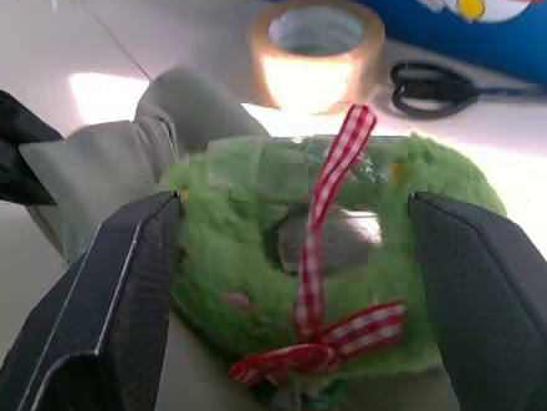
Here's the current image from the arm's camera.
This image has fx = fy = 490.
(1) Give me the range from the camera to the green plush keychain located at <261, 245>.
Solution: Roughly 10.4 cm.
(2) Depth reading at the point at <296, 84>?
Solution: Roughly 35.9 cm.
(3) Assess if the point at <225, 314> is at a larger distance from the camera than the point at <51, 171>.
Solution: No.
